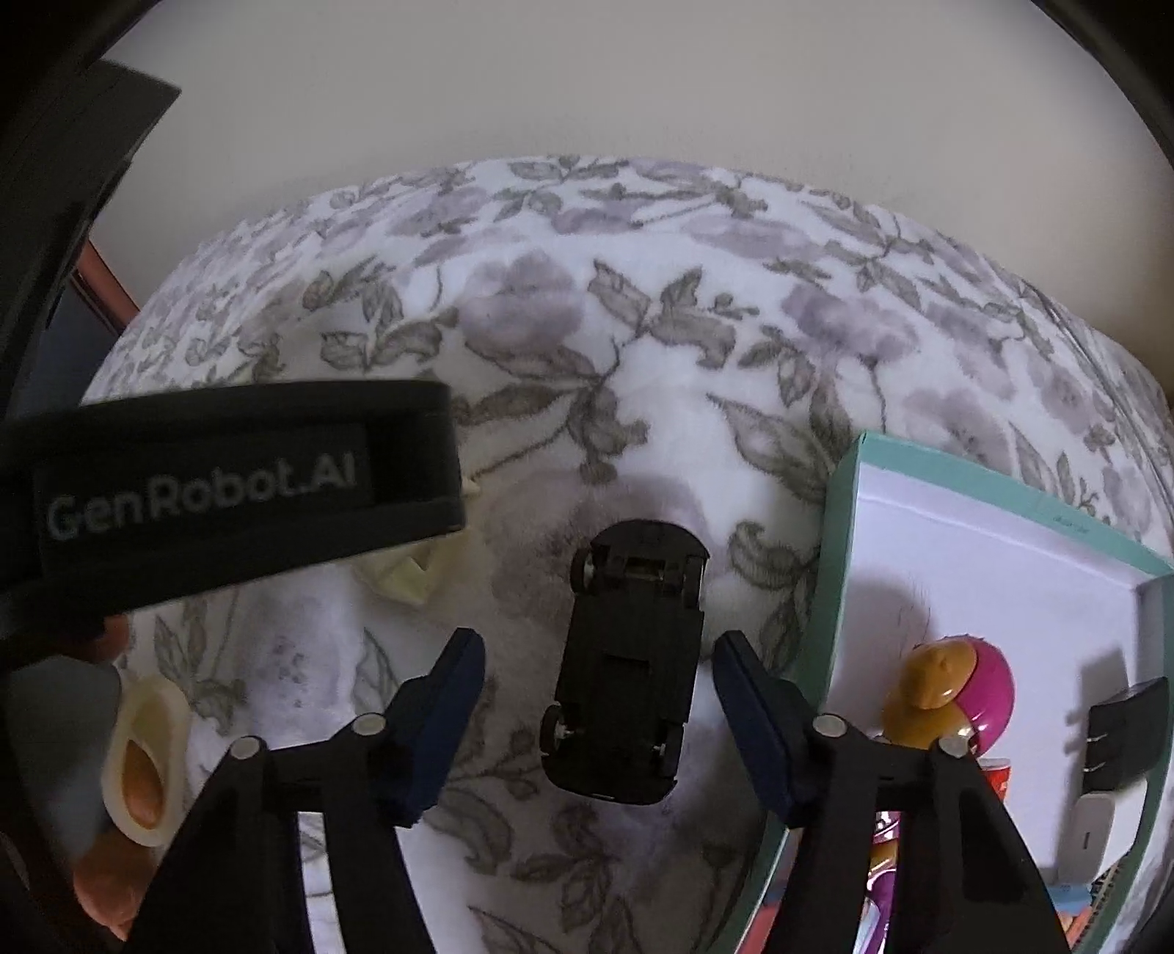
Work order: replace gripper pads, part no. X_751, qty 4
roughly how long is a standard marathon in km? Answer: About 42.2 km
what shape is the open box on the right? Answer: It looks rectangular, with straight sides and squared corners.
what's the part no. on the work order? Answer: X_751
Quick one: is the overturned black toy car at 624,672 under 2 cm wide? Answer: Nope.
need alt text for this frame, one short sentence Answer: A gripper reaches toward an upside-down toy car on floral fabric, next to an open box of small items.
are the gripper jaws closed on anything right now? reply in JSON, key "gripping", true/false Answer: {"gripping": false}
